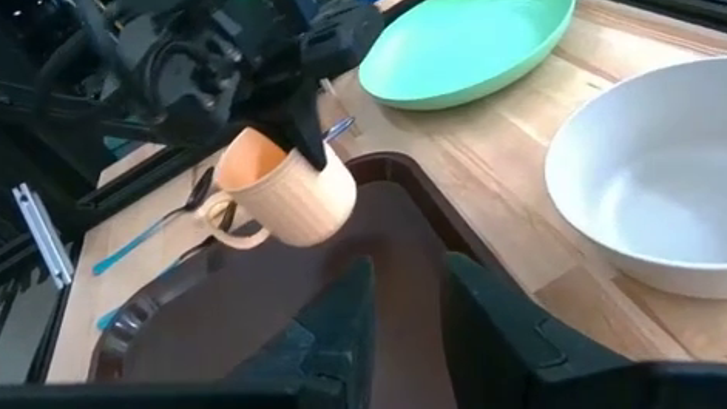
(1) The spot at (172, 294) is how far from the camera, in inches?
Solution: 20.2
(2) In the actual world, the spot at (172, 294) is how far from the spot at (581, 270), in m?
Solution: 0.386
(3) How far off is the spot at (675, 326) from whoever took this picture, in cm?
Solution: 28.6
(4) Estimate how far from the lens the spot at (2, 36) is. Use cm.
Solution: 252.0
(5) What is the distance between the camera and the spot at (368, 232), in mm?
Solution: 452
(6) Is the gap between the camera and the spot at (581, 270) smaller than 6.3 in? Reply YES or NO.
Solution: NO.
